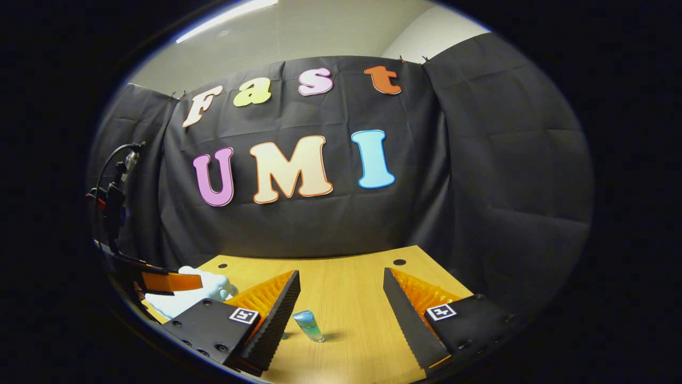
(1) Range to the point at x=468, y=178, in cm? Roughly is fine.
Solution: Looks like 70 cm.
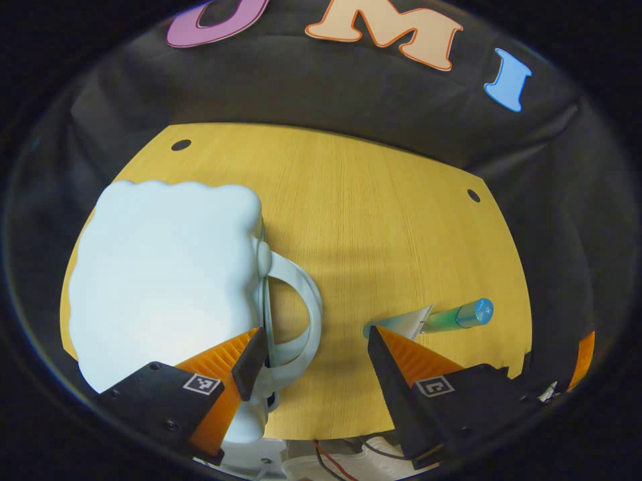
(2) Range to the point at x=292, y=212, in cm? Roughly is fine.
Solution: Looks like 35 cm.
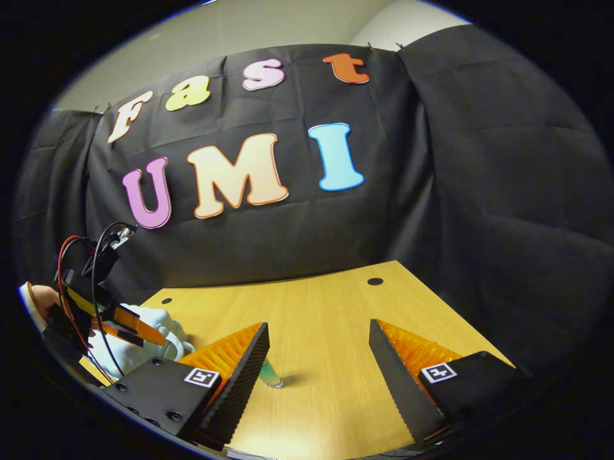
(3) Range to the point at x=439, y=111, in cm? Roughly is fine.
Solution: Looks like 63 cm.
